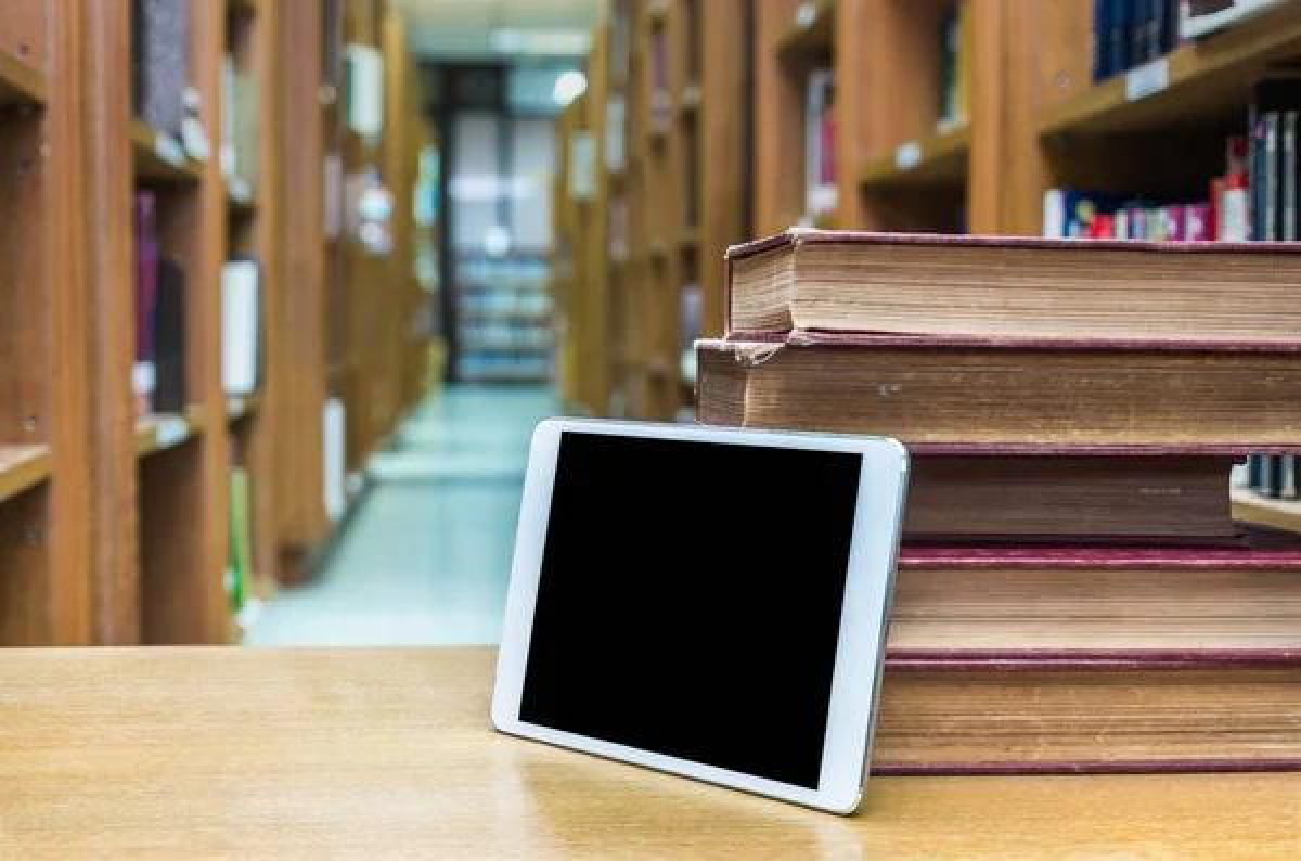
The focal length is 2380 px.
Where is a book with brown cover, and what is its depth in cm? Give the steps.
Position in the image: (1085, 712)
Opposite edges: (877, 716), (1297, 708)
Size in the image = sqrt((1297 - 877)^2 + (716 - 708)^2) = 420 px
Real size: about 17.1 cm
Depth = focal length * real size / size in the image = 2380 * 17.1 / 420 = 96.9 cm
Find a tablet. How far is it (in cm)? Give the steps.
Position in the image: (705, 601)
Opposite edges: (514, 562), (883, 640)
Size in the image = sqrt((883 - 514)^2 + (640 - 562)^2) = 377 px
Real size: about 15.3 cm
Depth = focal length * real size / size in the image = 2380 * 15.3 / 377 = 96.6 cm
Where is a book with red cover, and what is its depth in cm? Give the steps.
Position in the image: (1070, 493)
Opposite edges: (909, 493), (1230, 502)
Size in the image = sqrt((1230 - 909)^2 + (502 - 493)^2) = 321 px
Real size: about 13.7 cm
Depth = focal length * real size / size in the image = 2380 * 13.7 / 321 = 101.6 cm
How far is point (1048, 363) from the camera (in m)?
0.976
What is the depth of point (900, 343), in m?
0.962
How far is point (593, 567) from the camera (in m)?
1.011
